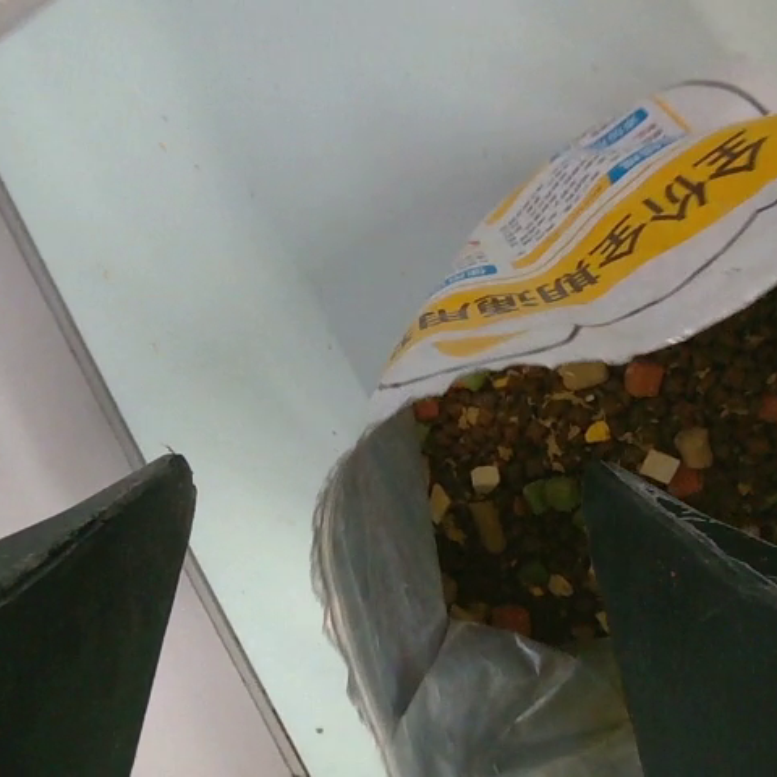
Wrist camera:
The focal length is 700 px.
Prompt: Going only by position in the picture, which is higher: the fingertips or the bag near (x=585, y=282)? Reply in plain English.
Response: The bag near (x=585, y=282) is higher in the picture.

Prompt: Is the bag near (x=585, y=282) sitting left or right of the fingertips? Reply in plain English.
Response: The lateral correction needed for the bag is to the right.

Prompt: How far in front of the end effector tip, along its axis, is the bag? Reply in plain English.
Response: In the gripper's forward direction, the gap from the tips to the bag measures 5.5 centimetres.

